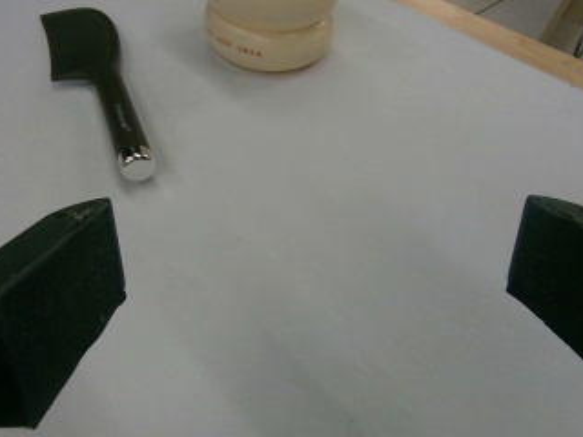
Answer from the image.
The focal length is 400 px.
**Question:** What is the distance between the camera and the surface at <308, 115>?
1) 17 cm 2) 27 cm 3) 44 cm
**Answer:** 2) 27 cm

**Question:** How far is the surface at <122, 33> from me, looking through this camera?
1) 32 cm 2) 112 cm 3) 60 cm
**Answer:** 1) 32 cm

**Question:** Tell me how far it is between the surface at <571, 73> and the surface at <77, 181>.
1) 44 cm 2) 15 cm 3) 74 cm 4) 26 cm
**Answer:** 1) 44 cm

